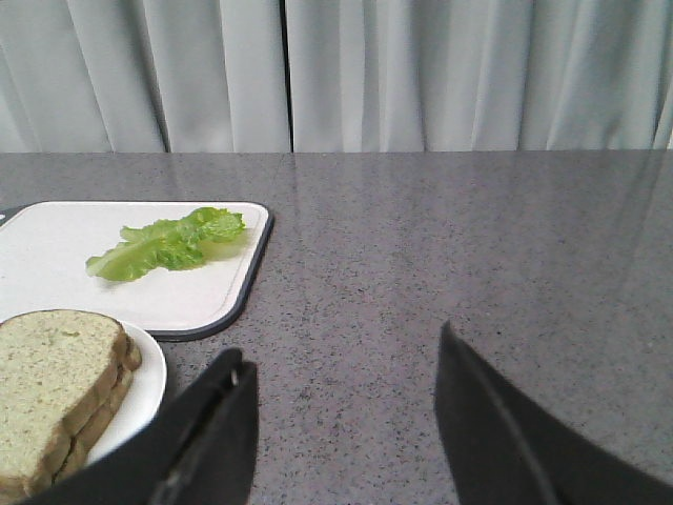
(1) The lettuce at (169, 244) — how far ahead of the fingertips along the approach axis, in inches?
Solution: around 15.2 inches
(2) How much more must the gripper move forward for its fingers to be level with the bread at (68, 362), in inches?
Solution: around 7.8 inches
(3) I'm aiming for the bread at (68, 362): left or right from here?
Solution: left
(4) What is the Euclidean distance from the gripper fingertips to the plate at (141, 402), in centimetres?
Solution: around 29.0 centimetres
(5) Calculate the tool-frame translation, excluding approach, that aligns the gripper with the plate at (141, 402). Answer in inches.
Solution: 5.4 inches left / 6.3 inches down
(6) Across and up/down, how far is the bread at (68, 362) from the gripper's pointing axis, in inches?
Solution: 7.1 inches left / 5.0 inches down
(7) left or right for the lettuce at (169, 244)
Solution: left
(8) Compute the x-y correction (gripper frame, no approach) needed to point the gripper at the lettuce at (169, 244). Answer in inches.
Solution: 6.7 inches left / 4.5 inches down
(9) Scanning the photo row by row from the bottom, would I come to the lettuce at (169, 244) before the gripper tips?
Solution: no
